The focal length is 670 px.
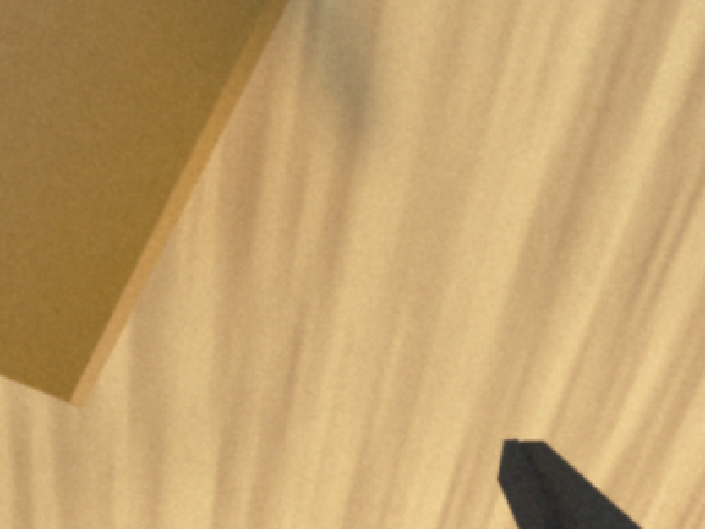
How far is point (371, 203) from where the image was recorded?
10.2 cm

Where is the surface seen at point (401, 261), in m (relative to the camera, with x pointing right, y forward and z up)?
(0.008, 0.106, 0.001)

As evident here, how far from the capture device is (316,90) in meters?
0.09

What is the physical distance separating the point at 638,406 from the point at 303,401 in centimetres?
5.9

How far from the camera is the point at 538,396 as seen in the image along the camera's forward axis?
0.12m

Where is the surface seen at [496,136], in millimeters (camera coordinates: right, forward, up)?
(21, 99, 19)

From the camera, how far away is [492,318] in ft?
0.37

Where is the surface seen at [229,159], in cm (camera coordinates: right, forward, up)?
(-1.8, 9.6, 1.5)

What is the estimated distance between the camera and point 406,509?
0.13 metres

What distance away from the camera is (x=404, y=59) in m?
0.09

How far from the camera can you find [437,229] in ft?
0.34

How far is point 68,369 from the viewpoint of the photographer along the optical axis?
5.9cm

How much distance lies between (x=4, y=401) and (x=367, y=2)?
8.7 centimetres

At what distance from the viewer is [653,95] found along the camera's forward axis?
9.9 centimetres
